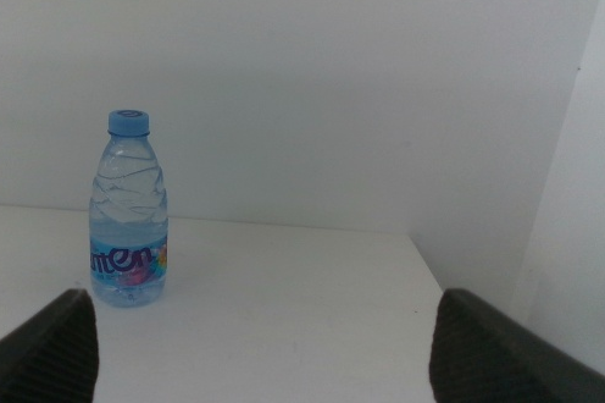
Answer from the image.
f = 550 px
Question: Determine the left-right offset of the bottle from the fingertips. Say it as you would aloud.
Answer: left by nine centimetres

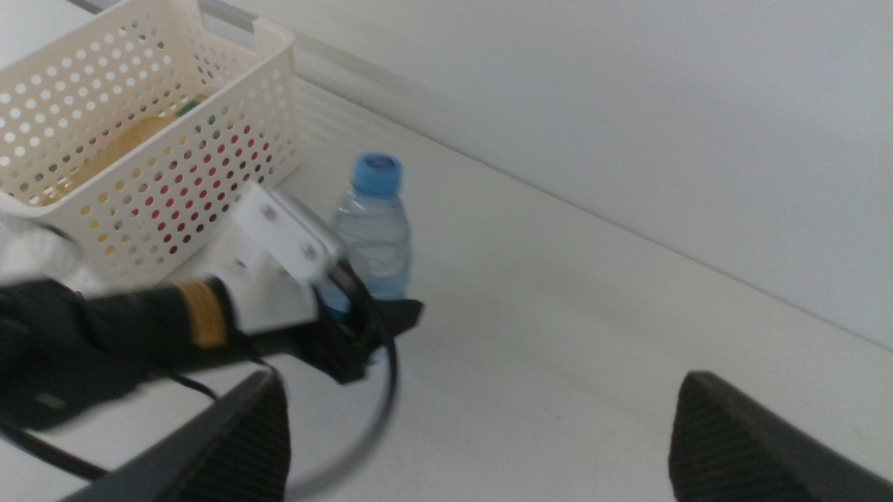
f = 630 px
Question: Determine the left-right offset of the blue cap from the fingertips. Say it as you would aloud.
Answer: left by five centimetres

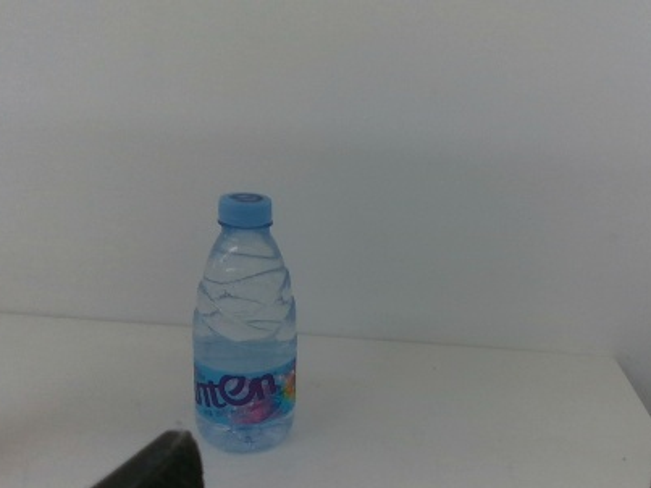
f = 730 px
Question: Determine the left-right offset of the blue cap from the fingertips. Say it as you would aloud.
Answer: left by nine centimetres

